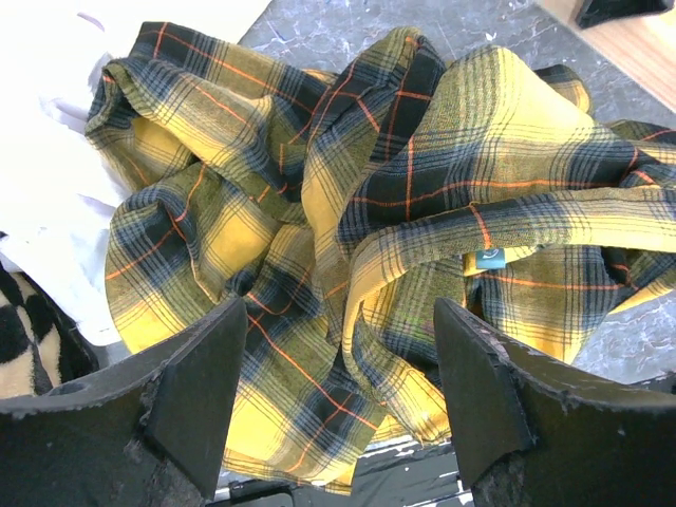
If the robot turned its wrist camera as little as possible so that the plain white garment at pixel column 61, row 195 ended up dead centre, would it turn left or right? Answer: left
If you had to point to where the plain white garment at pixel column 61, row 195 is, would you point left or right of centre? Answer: left
